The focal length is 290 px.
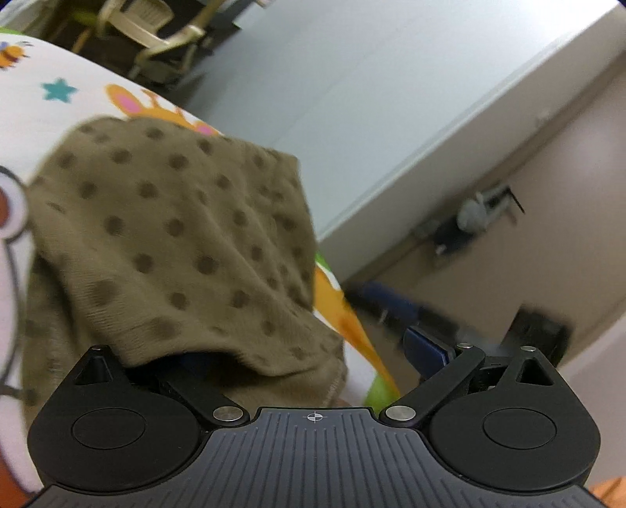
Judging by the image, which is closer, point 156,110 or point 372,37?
point 156,110

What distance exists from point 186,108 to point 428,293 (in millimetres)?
1372

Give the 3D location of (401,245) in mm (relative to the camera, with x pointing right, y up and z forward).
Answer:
(362, 58, 1178)

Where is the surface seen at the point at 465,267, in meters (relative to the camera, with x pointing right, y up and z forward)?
(0.592, -0.028, 1.037)

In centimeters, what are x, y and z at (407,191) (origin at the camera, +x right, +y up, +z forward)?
(25.6, 18.6, 75.4)

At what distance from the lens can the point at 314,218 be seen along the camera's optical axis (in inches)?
30.62

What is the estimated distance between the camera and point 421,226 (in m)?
1.103

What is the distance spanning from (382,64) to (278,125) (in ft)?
1.218

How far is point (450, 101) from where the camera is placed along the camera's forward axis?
57.6cm

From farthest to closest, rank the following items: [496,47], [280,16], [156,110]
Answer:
[280,16] → [496,47] → [156,110]

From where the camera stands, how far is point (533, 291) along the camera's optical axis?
34.71 inches

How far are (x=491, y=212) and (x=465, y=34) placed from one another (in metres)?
0.667

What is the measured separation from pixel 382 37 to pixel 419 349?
0.889 metres

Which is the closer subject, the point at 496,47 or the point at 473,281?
the point at 496,47

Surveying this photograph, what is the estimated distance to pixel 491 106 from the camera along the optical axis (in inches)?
21.07

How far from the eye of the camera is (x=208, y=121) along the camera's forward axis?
1.069m

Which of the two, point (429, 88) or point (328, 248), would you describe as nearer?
point (429, 88)

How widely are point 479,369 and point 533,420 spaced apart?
3.4 centimetres

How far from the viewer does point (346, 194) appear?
73.0 centimetres

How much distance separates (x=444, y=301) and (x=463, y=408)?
113.3 cm

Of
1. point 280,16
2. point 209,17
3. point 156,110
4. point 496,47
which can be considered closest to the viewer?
point 156,110

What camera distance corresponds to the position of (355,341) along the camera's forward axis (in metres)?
0.319

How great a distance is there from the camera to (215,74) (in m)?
1.075
